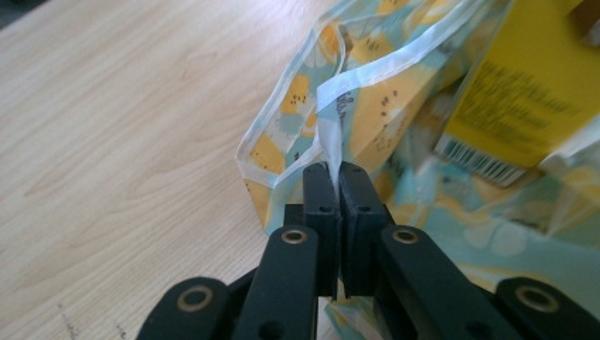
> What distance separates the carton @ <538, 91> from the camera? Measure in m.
Approximately 0.102 metres.
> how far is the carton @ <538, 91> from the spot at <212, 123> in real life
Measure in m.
Approximately 0.169 metres.
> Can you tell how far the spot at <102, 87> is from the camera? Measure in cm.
Approximately 22.9 centimetres.
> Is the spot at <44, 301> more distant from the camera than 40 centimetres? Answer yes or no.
No.
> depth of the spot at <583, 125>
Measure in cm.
Approximately 10.1 centimetres.
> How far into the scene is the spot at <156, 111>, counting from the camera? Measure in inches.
Approximately 8.3 inches.
